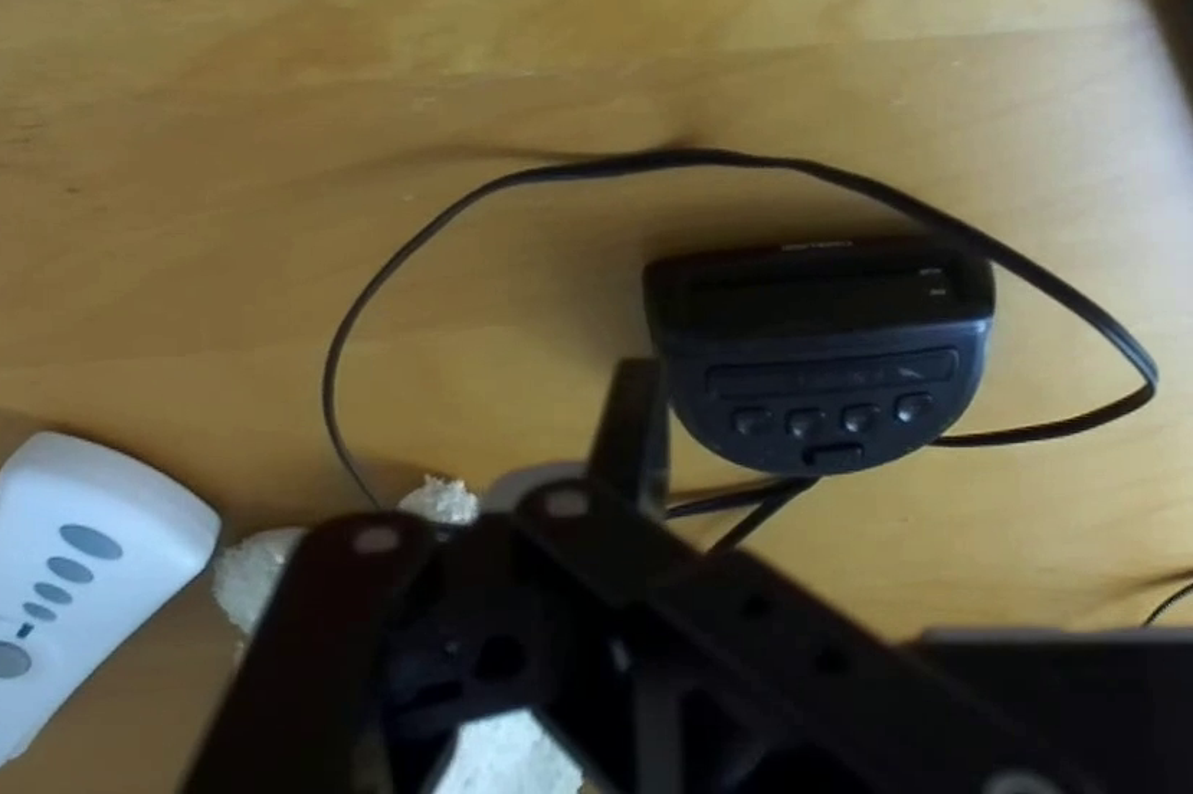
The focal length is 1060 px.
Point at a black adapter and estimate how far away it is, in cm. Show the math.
Pixel: (823, 345)
Edges: (815, 242), (835, 474)
Size in the image = sqrt((835 - 815)^2 + (474 - 242)^2) = 233 px
Real size: about 6.7 cm
Distance = focal length * real size / size in the image = 1060 * 6.7 / 233 = 30.5 cm
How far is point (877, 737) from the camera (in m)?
0.07
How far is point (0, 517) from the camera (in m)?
0.30
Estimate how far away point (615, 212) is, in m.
0.30
